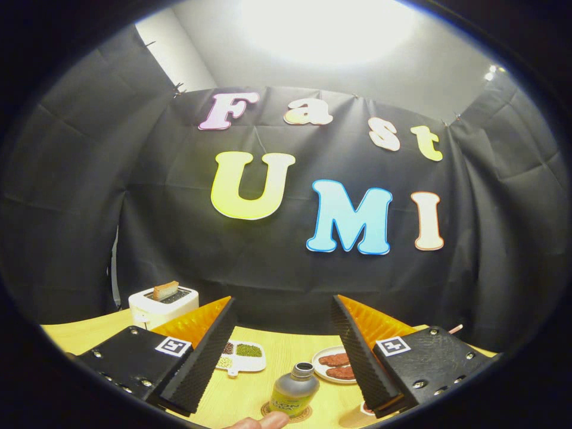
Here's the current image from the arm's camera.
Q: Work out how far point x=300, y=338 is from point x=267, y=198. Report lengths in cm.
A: 57.0
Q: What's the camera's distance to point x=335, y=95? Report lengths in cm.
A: 90.8
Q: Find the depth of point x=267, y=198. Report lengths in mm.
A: 685
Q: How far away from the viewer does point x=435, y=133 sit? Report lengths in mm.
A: 870
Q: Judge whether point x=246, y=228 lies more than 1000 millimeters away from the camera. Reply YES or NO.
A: NO.
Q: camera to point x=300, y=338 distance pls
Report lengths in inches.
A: 20.4
